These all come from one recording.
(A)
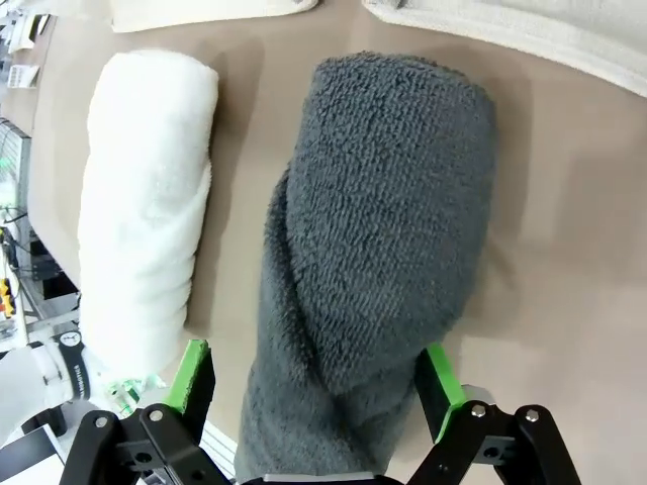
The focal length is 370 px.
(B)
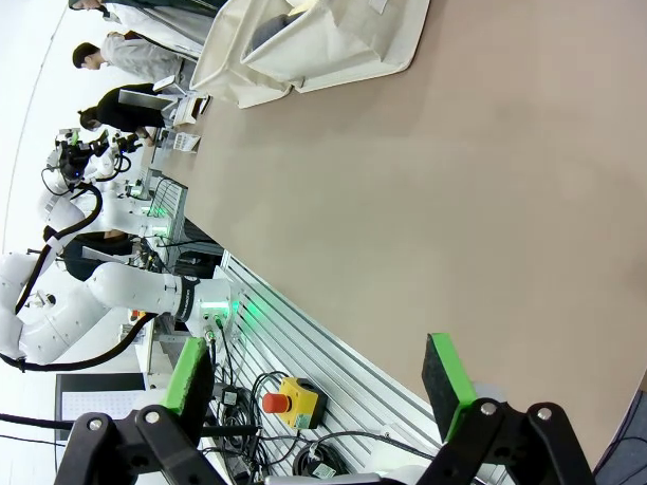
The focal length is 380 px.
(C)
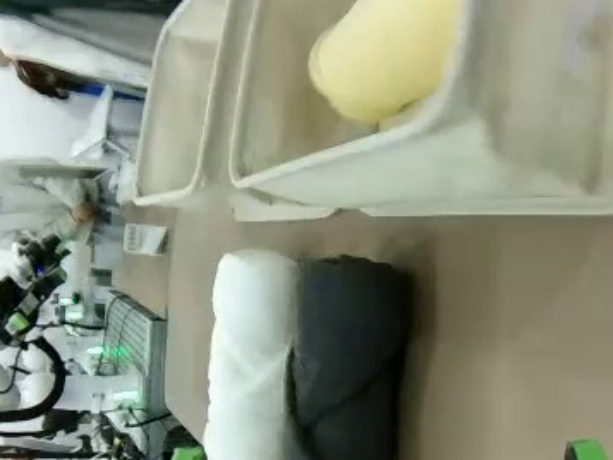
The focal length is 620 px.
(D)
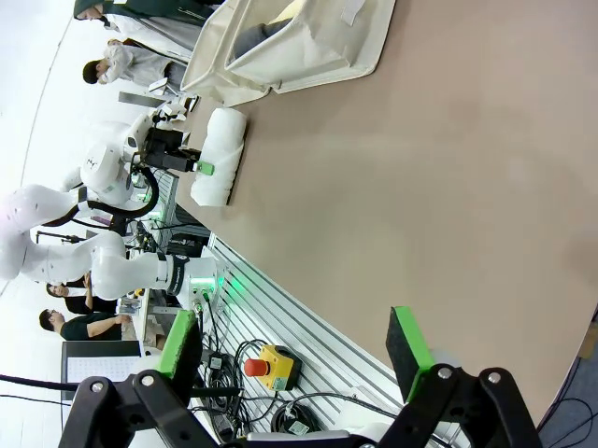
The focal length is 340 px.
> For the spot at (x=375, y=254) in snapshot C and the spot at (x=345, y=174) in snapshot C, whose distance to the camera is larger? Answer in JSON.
{"answer": "spot at (x=375, y=254) in snapshot C"}
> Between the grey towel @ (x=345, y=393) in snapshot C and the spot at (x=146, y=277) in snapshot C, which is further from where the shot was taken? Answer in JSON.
{"answer": "spot at (x=146, y=277) in snapshot C"}
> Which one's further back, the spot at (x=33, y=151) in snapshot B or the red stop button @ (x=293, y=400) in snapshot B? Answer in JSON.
{"answer": "spot at (x=33, y=151) in snapshot B"}
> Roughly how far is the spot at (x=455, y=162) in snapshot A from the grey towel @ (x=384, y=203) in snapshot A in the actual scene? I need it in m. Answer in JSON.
{"answer_m": 0.026}
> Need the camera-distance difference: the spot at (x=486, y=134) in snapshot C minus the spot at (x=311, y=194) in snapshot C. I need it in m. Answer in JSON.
{"answer_m": -0.182}
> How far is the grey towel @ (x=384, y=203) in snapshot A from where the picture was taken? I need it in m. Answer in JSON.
{"answer_m": 0.109}
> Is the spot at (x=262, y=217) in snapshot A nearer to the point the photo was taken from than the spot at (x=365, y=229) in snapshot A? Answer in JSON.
{"answer": false}
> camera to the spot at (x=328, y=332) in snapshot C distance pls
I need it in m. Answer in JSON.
{"answer_m": 0.407}
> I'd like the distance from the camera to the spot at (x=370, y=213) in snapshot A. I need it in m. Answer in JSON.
{"answer_m": 0.110}
